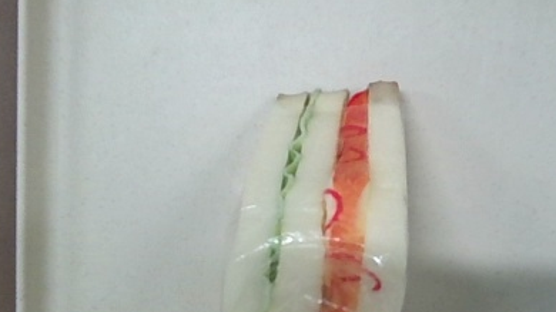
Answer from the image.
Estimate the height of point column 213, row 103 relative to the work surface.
approximately 0.0cm
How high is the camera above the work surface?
approximately 21.6cm
